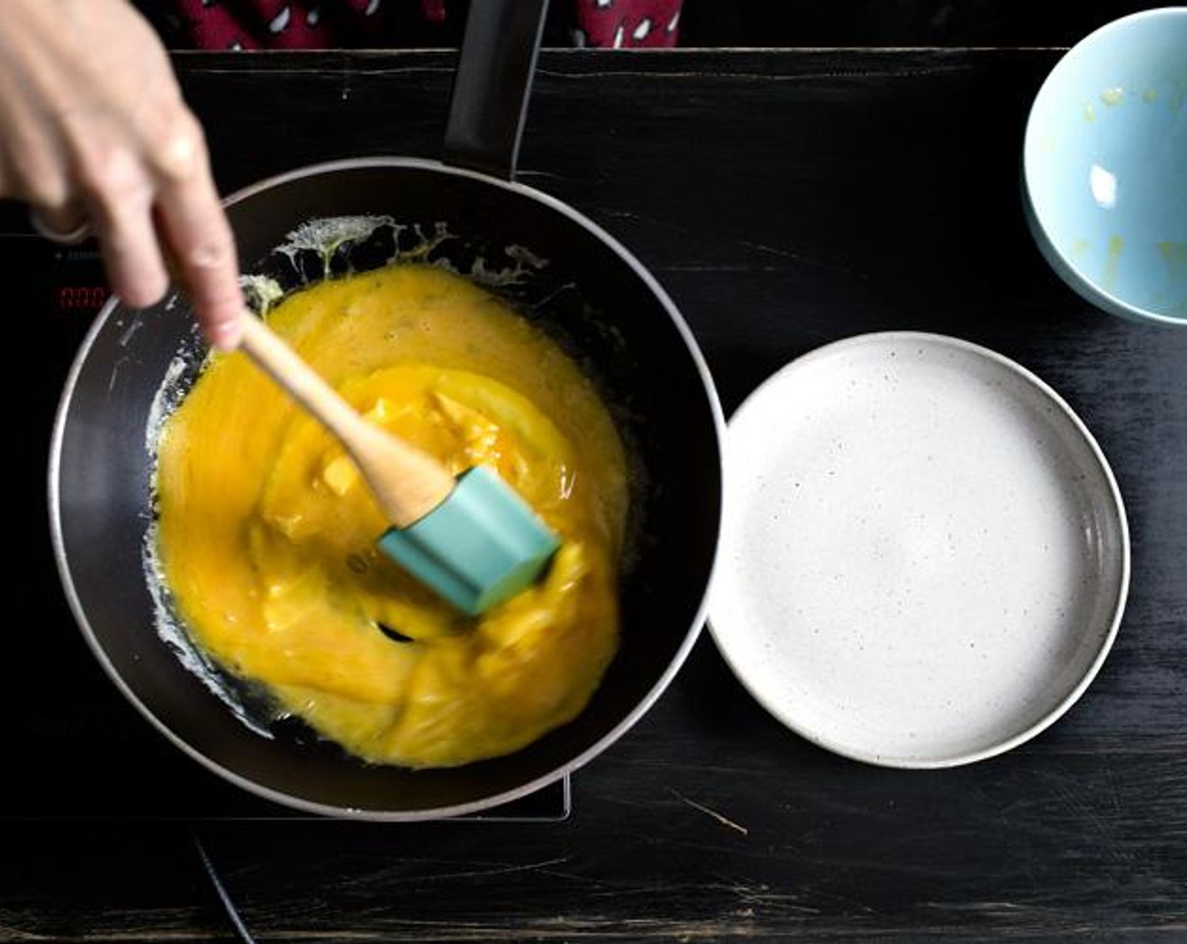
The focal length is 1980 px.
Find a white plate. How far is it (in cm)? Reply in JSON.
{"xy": [915, 552], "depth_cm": 88.8}
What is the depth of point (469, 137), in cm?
79.5
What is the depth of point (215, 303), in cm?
69.8
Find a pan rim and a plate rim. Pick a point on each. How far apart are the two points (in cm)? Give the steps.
Pan rim: at (494, 797), depth ≈ 78.6 cm
Plate rim: at (1113, 508), depth ≈ 88.0 cm
Gap across the image ≈ 29.2 cm
Depth gap = 88.0 − 78.6 = 9.4 cm
Distance = √(gap across the image² + depth gap²) = √(29.2² + 9.4²) = 30.7 cm
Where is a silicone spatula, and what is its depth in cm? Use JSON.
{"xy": [422, 496], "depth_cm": 80.8}
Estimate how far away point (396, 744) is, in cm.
85.5
